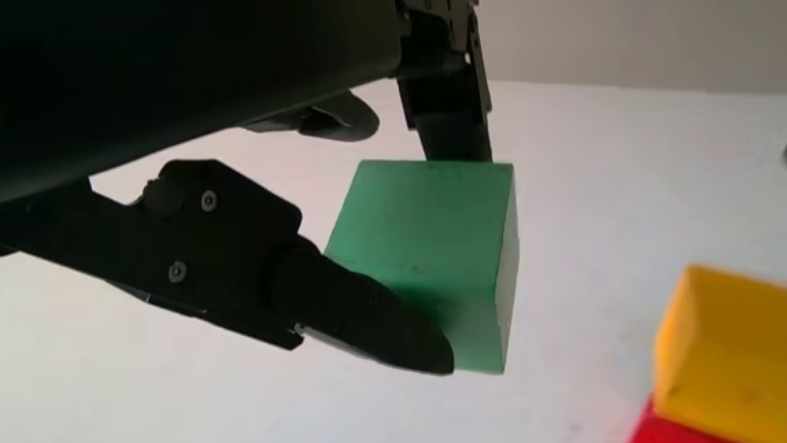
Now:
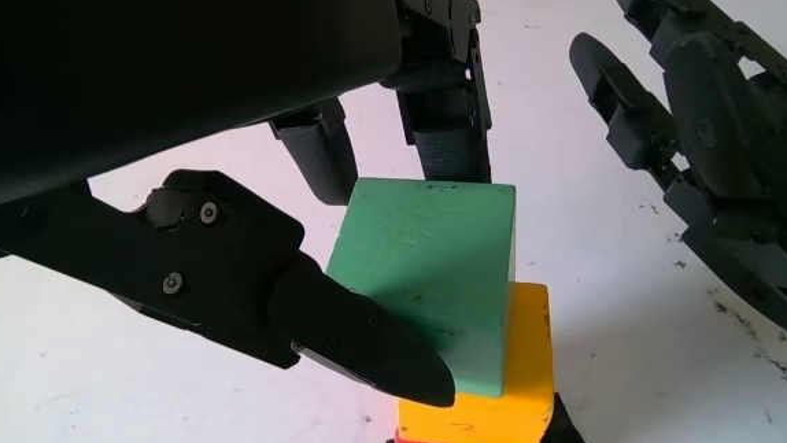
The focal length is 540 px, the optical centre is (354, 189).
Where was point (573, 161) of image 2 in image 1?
[749, 269]
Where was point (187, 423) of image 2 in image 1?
[379, 384]
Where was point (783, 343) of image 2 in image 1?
out of view
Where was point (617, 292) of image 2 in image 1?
out of view
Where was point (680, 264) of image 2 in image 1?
out of view
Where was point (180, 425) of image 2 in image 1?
[373, 384]
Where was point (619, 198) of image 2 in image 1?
out of view
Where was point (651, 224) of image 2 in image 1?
out of view
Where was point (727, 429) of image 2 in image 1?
out of view
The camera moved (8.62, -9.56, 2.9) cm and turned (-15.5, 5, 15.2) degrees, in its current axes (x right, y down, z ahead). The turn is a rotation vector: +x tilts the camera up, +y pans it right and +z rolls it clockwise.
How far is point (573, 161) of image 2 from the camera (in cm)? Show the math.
Match in image 1: (749, 269)
Lens distortion: small
Without the rotation = (749, 269) rotated by (15.5, -5, -15.2) degrees = (676, 26)
Parallax in y = 26 - 161 = -135 px
Pixels from centre = 26 - 189 = -163 px
Depth = (focal length · move down - pixels from centre · move ahead) / parallax = (540 · (-9.56) - (-163) · 2.9) / (-135) = (-5162.4 - (-472.7)) / (-135) = -4689.7 / (-135) = 34.7 cm
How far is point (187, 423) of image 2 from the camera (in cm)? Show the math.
Match in image 1: (379, 384)
Lens distortion: small
Without the rotation = (379, 384) rotated by (15.5, -5, -15.2) degrees = (361, 225)
Parallax in y = 225 - 423 = -198 px
Pixels from centre = 225 - 189 = 36 px
Depth = (focal length · move down - pixels from centre · move ahead) / parallax = (540 · (-9.56) - 36 · 2.9) / (-198) = (-5162.4 - 104.4) / (-198) = -5266.8 / (-198) = 26.6 cm
